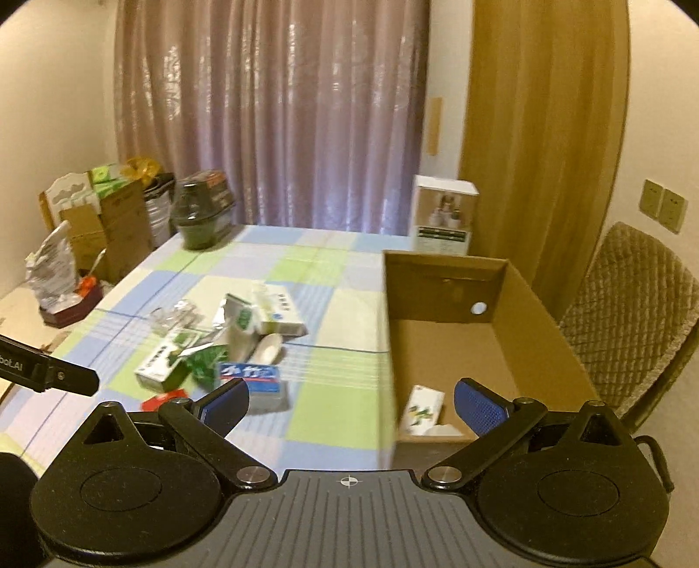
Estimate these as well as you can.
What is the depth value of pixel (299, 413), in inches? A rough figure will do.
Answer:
approx. 15 inches
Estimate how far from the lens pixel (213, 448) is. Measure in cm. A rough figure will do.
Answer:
approx. 6 centimeters
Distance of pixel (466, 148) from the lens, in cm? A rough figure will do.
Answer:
approx. 71 centimeters
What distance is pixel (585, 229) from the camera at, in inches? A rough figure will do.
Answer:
approx. 30 inches
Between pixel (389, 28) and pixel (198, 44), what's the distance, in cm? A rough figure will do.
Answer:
approx. 97 centimeters
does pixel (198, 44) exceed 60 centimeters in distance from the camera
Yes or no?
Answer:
yes
